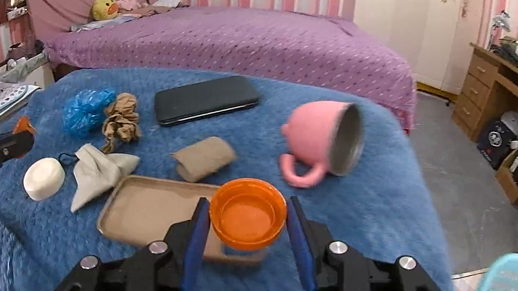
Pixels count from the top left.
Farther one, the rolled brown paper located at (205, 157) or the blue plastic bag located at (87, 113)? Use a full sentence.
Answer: Of the two, the rolled brown paper located at (205, 157) and the blue plastic bag located at (87, 113), the farther is the blue plastic bag.
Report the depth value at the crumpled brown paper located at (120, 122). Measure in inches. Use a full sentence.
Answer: In camera coordinates, the crumpled brown paper located at (120, 122) has a depth of 10 in.
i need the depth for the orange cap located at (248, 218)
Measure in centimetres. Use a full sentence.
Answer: The z-distance from the camera to the orange cap located at (248, 218) is 12 cm.
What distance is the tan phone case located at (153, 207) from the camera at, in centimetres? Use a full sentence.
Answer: The camera is separated from the tan phone case located at (153, 207) by 20 cm.
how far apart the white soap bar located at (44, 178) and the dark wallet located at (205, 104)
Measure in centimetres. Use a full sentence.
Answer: The distance of the white soap bar located at (44, 178) from the dark wallet located at (205, 104) is about 24 cm.
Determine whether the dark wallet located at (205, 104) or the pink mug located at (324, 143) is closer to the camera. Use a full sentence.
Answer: Comparing the dark wallet located at (205, 104) and the pink mug located at (324, 143), the smaller distance from the camera belongs to the pink mug.
